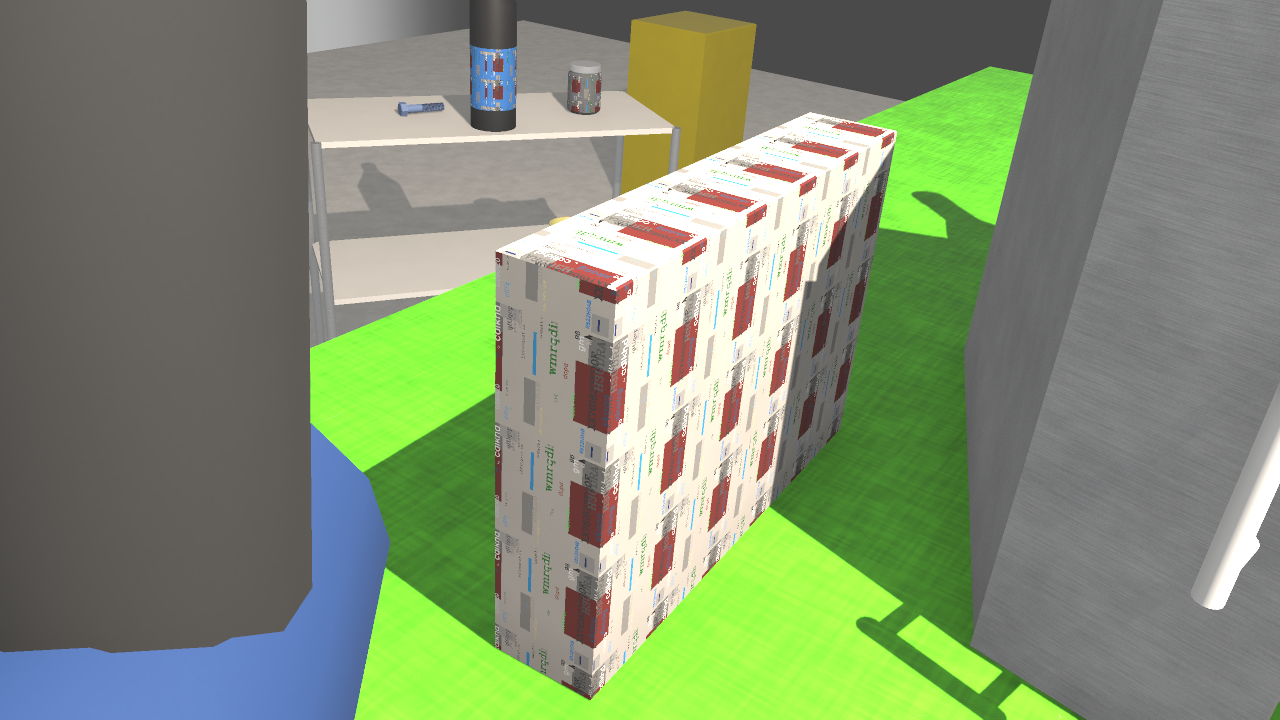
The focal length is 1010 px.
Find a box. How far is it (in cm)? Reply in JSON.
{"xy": [670, 381], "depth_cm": 40.0}
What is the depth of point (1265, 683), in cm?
37.6
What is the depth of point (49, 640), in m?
0.164
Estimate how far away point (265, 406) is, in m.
0.169
